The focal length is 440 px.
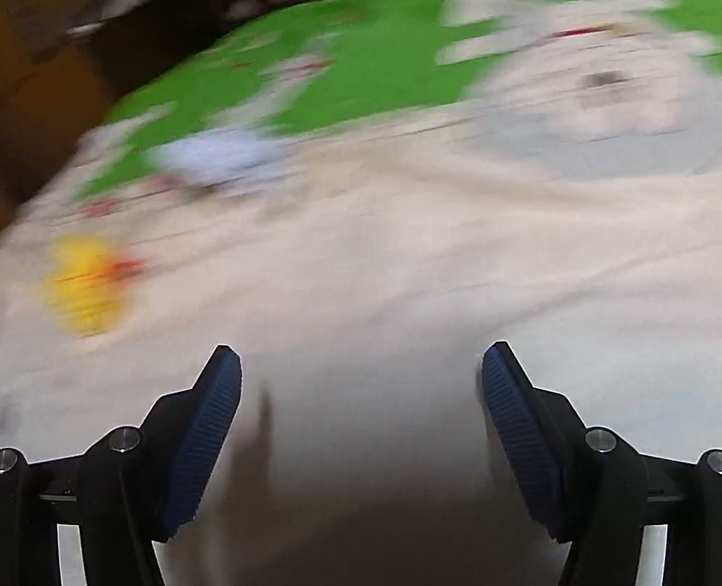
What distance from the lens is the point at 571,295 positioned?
0.467 feet

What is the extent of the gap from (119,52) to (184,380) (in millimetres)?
1106

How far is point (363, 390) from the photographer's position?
0.148 meters

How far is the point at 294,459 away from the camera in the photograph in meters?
0.140

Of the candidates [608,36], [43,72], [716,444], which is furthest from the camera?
[43,72]

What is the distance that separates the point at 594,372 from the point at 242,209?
0.196 metres

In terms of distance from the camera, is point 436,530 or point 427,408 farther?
point 427,408

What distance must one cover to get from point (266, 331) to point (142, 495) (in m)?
0.116

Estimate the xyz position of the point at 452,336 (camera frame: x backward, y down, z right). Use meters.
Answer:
(-0.150, 0.015, 0.031)

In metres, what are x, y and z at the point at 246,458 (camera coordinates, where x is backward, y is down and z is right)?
(-0.146, 0.059, -0.040)

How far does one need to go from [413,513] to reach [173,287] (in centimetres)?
16.7

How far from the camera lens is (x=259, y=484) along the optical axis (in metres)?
0.137

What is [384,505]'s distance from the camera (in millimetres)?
121

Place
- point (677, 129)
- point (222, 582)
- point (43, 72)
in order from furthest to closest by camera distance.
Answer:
point (43, 72) > point (677, 129) > point (222, 582)

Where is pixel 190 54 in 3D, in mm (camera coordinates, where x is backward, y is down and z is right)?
(-1450, -910, -673)

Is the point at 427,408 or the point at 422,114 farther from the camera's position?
the point at 422,114

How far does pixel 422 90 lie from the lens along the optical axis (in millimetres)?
269

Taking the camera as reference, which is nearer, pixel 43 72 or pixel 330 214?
pixel 330 214

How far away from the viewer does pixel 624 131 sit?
183 millimetres

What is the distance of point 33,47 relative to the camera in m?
0.692

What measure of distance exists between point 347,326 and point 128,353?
118 millimetres

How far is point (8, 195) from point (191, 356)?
107.6cm

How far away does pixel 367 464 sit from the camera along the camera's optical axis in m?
0.131
